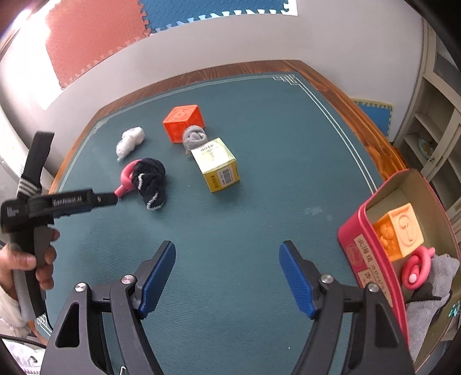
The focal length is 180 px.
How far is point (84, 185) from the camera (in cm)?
32.7
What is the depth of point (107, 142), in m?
0.403
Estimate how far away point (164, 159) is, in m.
0.308
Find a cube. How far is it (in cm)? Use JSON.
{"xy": [183, 116], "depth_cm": 28.3}
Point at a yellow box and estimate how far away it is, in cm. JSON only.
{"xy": [216, 161], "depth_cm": 21.8}
